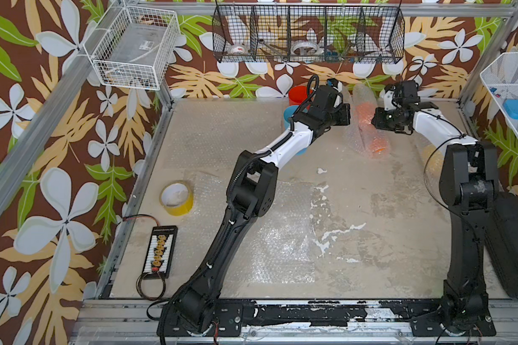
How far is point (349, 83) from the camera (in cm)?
120.5
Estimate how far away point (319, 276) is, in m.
0.824
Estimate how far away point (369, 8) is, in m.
0.933
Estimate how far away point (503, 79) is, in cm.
103.6
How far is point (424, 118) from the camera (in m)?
0.749
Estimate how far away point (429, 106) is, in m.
0.797
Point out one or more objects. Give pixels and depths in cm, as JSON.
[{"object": "white wire basket", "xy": [134, 46], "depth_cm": 87.5}, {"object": "black wire basket", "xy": [267, 28], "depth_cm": 101.9}, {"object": "white tape roll in basket", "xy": [304, 44], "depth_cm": 100.0}]
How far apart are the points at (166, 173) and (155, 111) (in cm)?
29.8
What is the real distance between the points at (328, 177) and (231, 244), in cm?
43.6
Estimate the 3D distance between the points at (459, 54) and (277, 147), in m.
0.802
